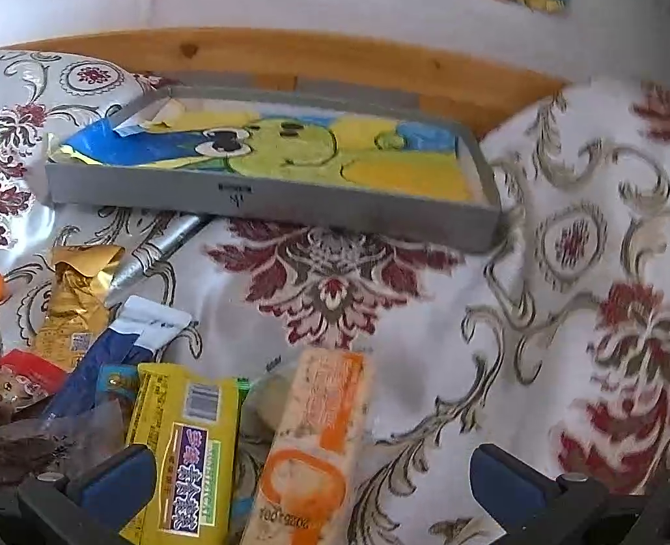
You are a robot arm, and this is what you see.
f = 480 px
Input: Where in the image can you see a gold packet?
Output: column 73, row 306
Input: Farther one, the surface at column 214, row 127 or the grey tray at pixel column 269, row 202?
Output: The surface at column 214, row 127.
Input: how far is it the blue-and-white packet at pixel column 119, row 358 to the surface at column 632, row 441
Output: 26.3 cm.
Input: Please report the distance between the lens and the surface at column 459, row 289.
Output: 30.3 cm.
